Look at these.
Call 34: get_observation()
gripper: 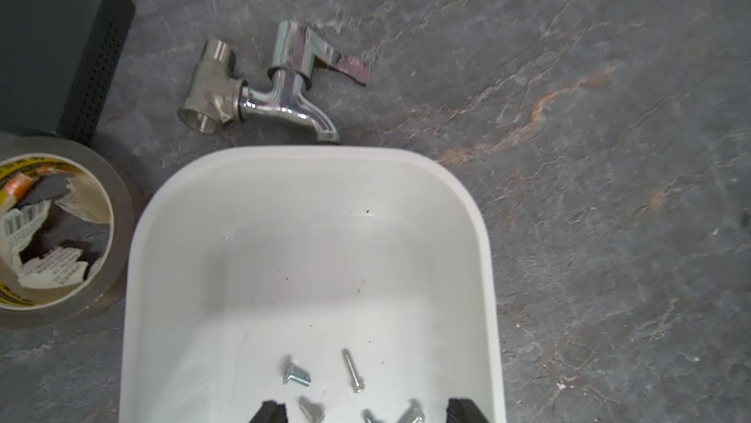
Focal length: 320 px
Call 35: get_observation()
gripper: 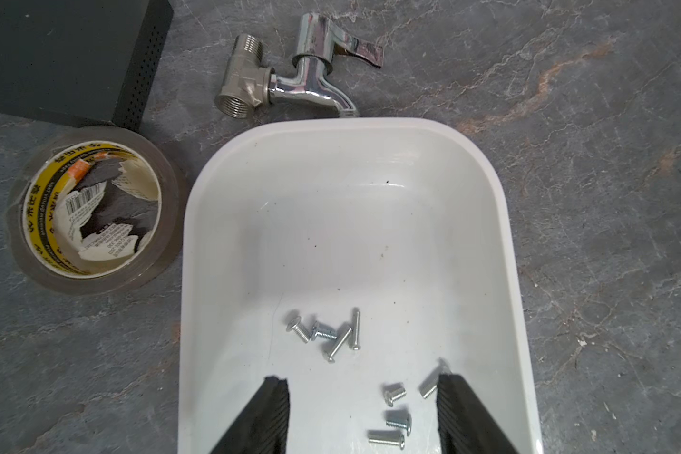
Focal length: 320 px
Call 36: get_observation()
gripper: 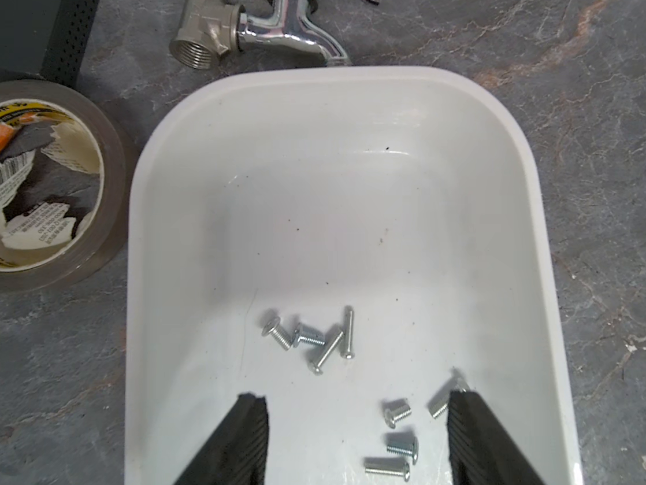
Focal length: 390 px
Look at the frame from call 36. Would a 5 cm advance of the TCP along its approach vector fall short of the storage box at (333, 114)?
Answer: Yes
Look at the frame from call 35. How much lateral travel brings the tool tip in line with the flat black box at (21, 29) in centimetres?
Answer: Left: 21.8 cm
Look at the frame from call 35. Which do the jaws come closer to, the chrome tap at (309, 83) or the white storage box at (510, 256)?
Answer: The white storage box
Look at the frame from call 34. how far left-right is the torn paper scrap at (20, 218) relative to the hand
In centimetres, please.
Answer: Left: 19.7 cm
